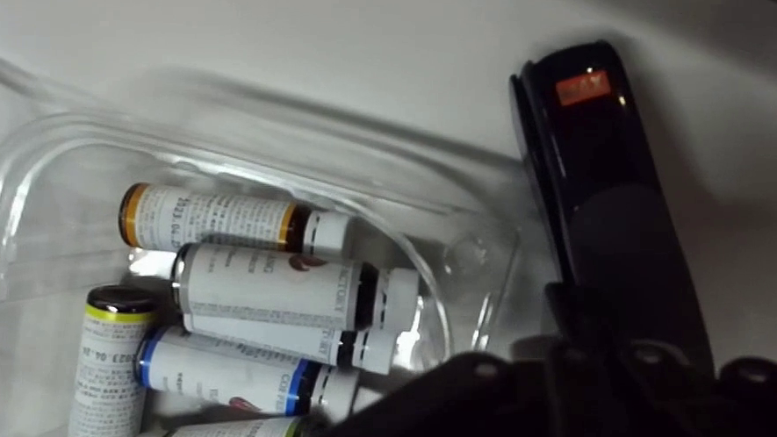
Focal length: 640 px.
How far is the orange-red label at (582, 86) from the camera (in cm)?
18.5
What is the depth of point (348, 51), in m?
0.235
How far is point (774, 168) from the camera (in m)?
0.236
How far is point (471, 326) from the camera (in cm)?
24.8
